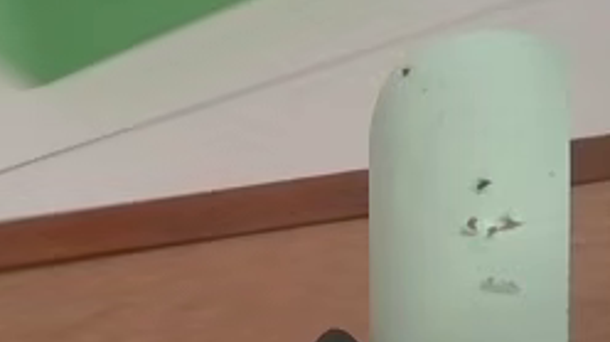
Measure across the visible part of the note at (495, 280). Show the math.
Real size ≈ 1.6 cm
Opposite edges: (370, 280), (569, 280)
Size in the image = 569 - 370 = 199 px
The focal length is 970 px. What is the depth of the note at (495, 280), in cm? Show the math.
Depth = focal length × real size / size in the image = 970 × 1.6 / 199 = 7.8 cm
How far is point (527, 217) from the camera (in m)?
0.078
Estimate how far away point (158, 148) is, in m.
0.294
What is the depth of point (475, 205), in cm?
7.8
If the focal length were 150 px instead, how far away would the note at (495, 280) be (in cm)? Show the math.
Depth = focal length × real size / size in the image = 150 × 1.6 / 199 = 1.2 cm
